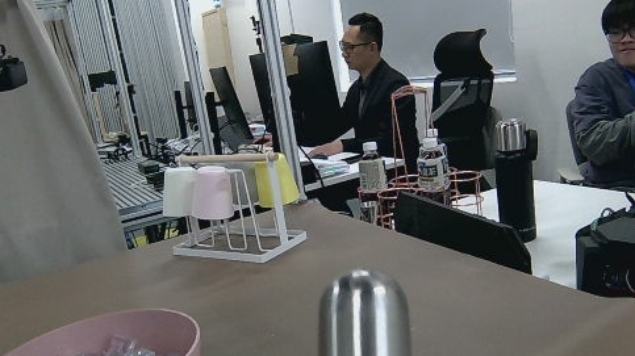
Query: How big is the cup at (212, 187) along its longest side, in millimeters? Use a full sentence.
Result: Lengthwise, the cup at (212, 187) comes in at around 93 millimeters.
Query: Quick check: the cup at (212, 187) wider than 100 millimeters? Answer yes or no.
Result: no
Query: I'd like the distance from the camera to the cup at (212, 187). Answer in millimeters. Use a full sentence.
Result: From where the picture was taken, the cup at (212, 187) is about 1062 millimeters away.
